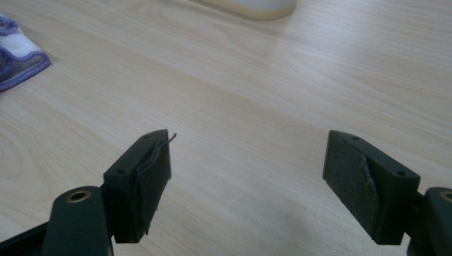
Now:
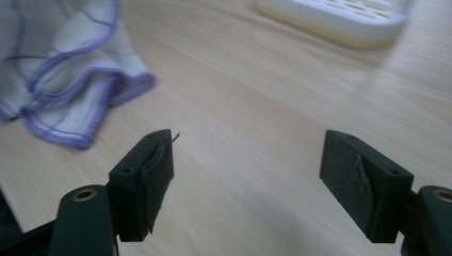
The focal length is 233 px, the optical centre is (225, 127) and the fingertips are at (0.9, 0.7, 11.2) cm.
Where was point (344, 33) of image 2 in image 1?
[245, 5]
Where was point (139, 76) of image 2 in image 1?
[28, 56]
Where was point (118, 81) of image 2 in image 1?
[3, 63]
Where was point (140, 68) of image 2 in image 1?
[28, 47]
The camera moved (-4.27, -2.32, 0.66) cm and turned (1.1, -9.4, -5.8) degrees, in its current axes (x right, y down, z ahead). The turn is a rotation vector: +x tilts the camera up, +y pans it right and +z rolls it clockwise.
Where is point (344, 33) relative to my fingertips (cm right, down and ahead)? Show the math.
Match in image 1: (245, 5)
Lens distortion: small
Corrected for the turn = (245, 5) rotated by (-1.1, 9.4, 5.8) degrees = (296, 11)
Disparity in x = 296 - 344 = -48 px
Pixels from centre = 296 - 225 = 71 px
Depth = (focal length * move right - pixels from centre * move ahead) / disparity = (233 * (-4.27) - 71 * 0.66) / (-48) = (-994.91 - 46.86) / (-48) = -1041.77 / (-48) = 21.7 cm
Right of the camera: about 11.2 cm
Down from the camera: about -8.9 cm
From the fingertips = (right, down, depth) - fingertips = (11.2, -8.9, 21.7) - (0.9, 0.7, 11.2) = (10.3, -9.6, 10.5) cm
Between the fingers? no
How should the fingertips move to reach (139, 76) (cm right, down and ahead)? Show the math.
Match in image 1: (28, 56)
Lens distortion: small
Corrected for the turn = (28, 56) rotated by (-1.1, 9.4, 5.8) degrees = (94, 53)
Disparity in x = 94 - 139 = -45 px
Pixels from centre = 94 - 225 = -131 px
Depth = (focal length * move right - pixels from centre * move ahead) / disparity = (233 * (-4.27) - (-131) * 0.66) / (-45) = (-994.91 - (-86.46)) / (-45) = -908.45 / (-45) = 20.2 cm
Right of the camera = (x - centre x) * depth / focal length = (139 - 225) * 20.2 / 233 = -7.5 cm
Down from the camera = (y - centre y) * depth / focal length = (76 - 127) * 20.2 / 233 = -4.4 cm
From the fingertips = (right, down, depth) - fingertips = (-7.5, -4.4, 20.2) - (0.9, 0.7, 11.2) = (-8.4, -5.1, 9.0) cm
Between the fingers? no
